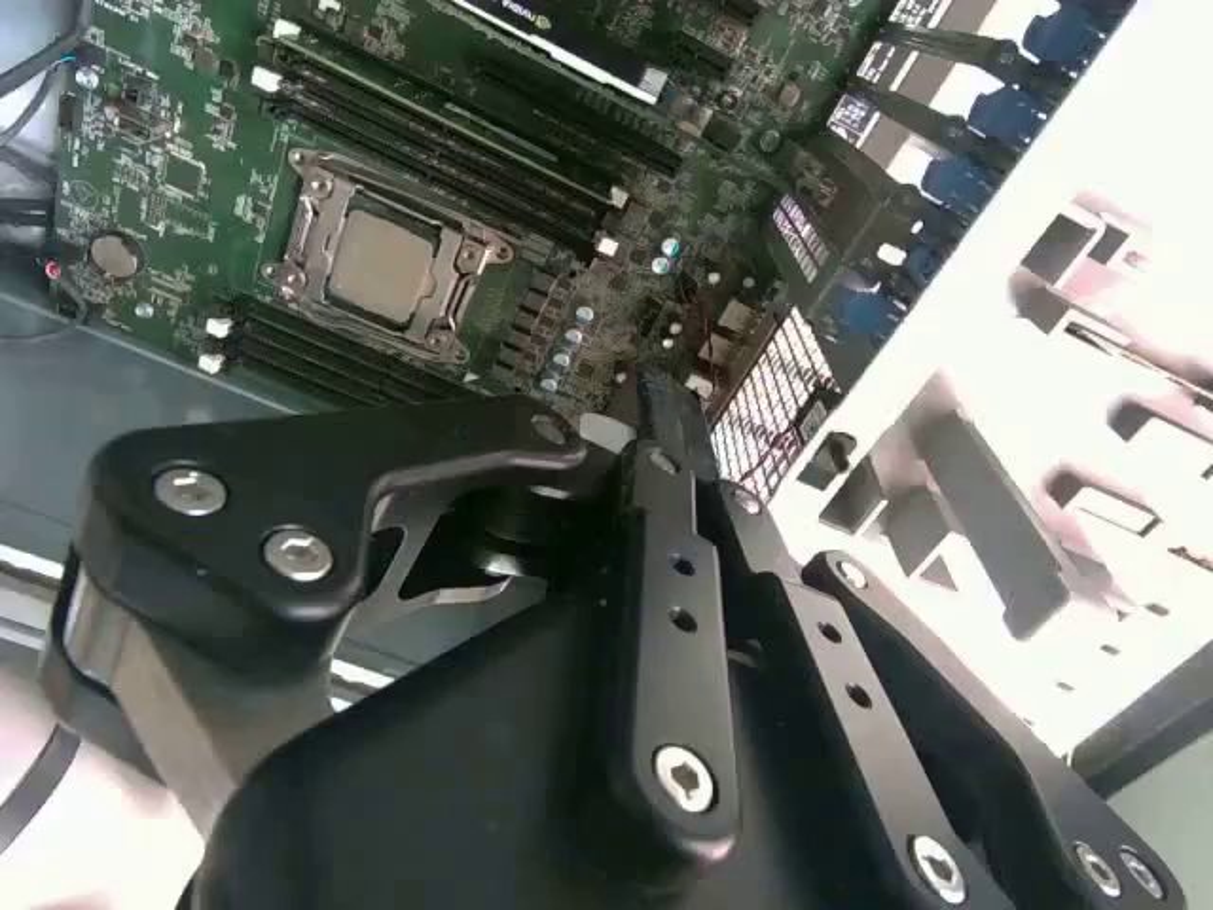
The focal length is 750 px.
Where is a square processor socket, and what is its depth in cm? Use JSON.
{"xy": [389, 266], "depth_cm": 33.6}
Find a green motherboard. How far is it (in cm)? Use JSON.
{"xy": [173, 171], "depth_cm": 32.4}
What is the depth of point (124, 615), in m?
0.071
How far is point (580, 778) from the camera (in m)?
0.067
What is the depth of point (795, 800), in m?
0.076
